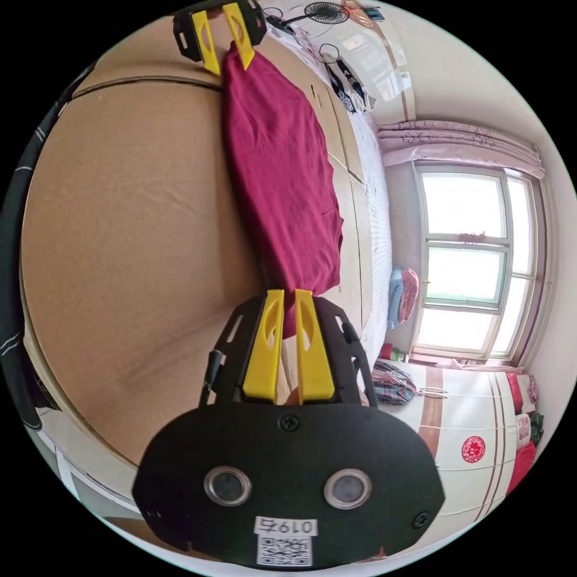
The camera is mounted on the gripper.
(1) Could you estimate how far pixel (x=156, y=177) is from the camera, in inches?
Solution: 6 in
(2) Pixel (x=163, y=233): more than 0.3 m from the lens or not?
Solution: No
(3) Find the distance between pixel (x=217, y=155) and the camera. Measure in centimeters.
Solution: 20 cm
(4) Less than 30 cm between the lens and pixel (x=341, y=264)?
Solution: No
